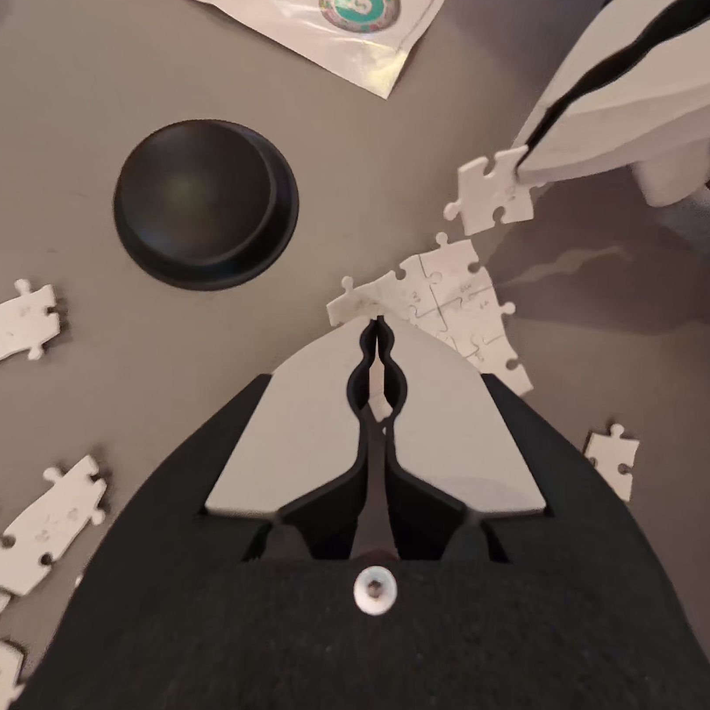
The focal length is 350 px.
**Question:** Work out whether the surface at (518,179) or the surface at (691,206) is the more distant one. Use a full sentence.
**Answer:** In terms of distance to the camera, between the surface at (518,179) and the surface at (691,206) the larger belongs to the surface at (691,206).

**Question:** Where along the depth axis is the black round stand at pixel (206,204), counting from the camera? Use a full sentence.
**Answer:** Seen from the camera, the black round stand at pixel (206,204) lies at a depth of 17.3 centimeters.

**Question:** need distance the surface at (475,181) to the black round stand at pixel (206,204)
Use a full sentence.
**Answer:** The surface at (475,181) and the black round stand at pixel (206,204) sit about 12.6 centimeters from each other.

**Question:** need distance the surface at (518,179) to the surface at (691,206)
Use a full sentence.
**Answer:** Measured point to point, the surface at (518,179) and the surface at (691,206) are 14.5 centimeters apart.

**Question:** depth from camera for the surface at (601,425)
Use a full sentence.
**Answer:** In camera coordinates, the surface at (601,425) has a depth of 17.1 centimeters.

**Question:** the surface at (619,584) or the surface at (604,300) nearer to camera
Use a full sentence.
**Answer:** From the camera's viewpoint, the closer of the surface at (619,584) and the surface at (604,300) is the surface at (619,584).

